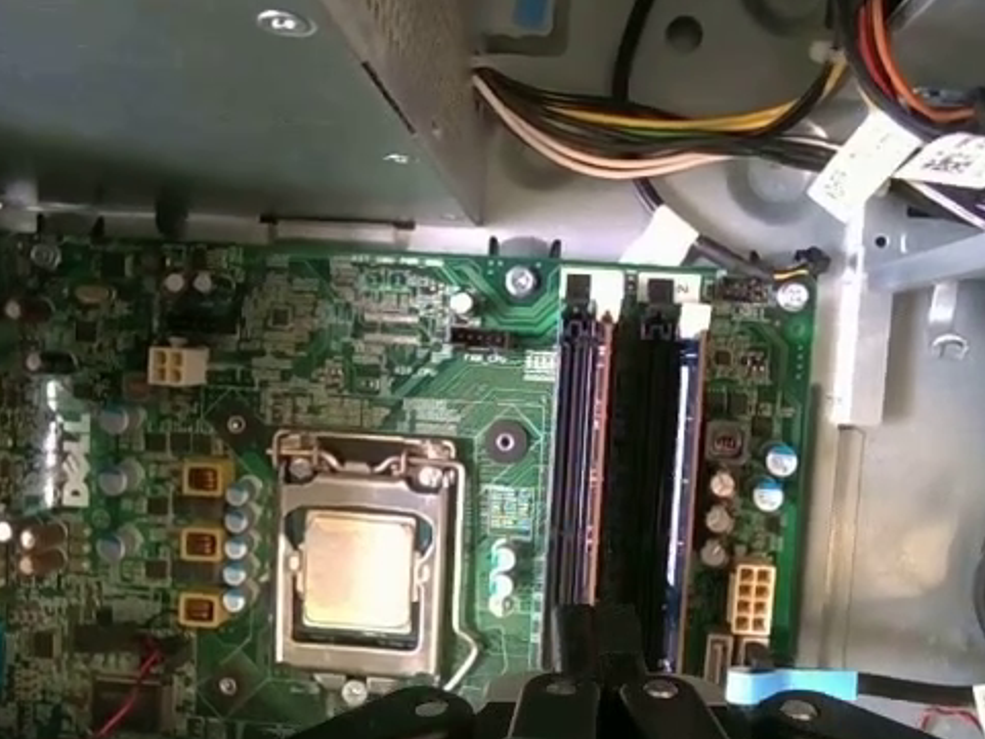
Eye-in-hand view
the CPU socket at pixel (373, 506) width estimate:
4.9 cm
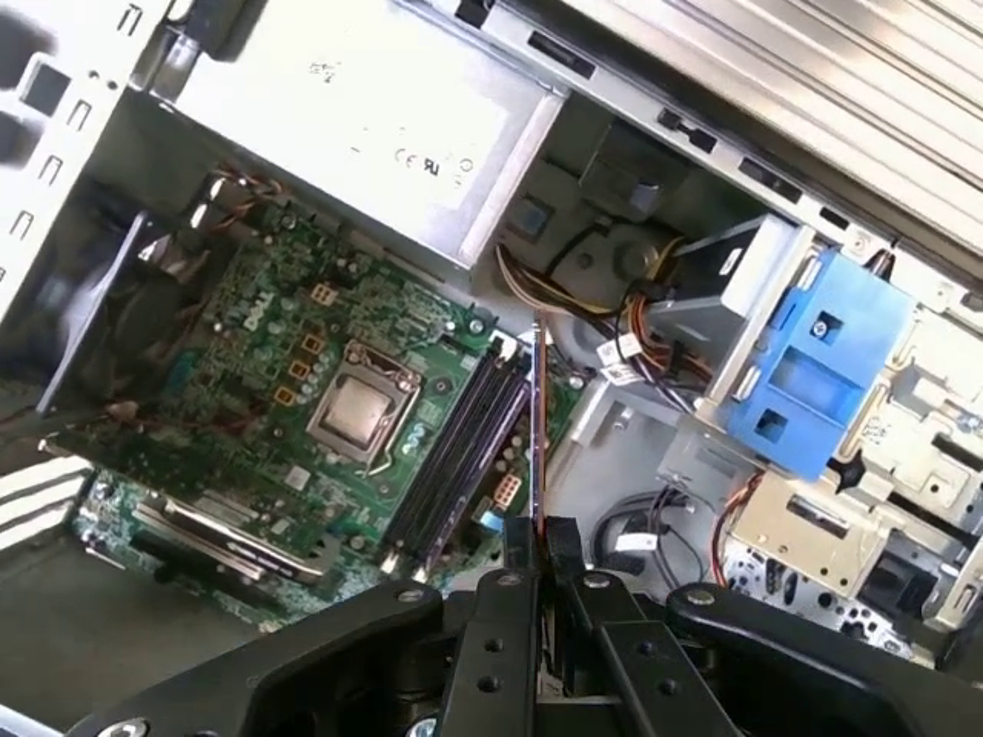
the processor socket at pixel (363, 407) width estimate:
5.0 cm
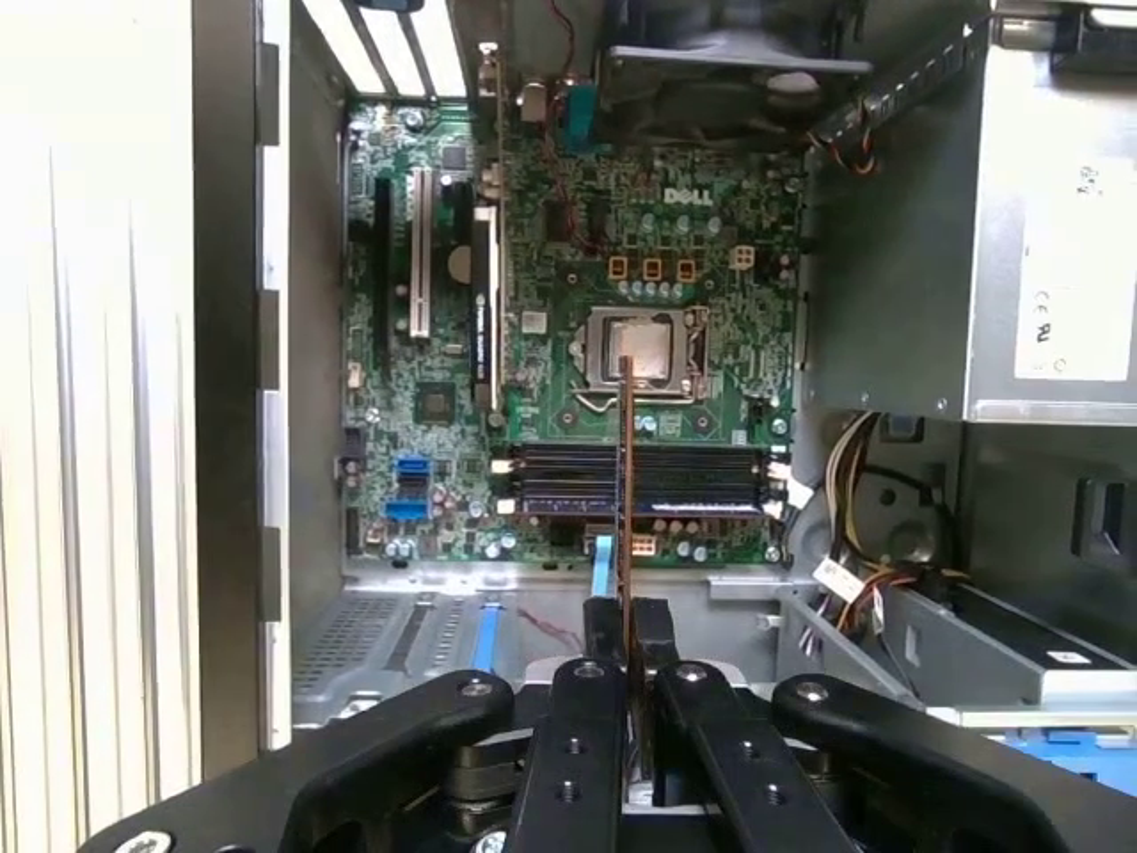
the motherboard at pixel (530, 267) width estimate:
24.4 cm
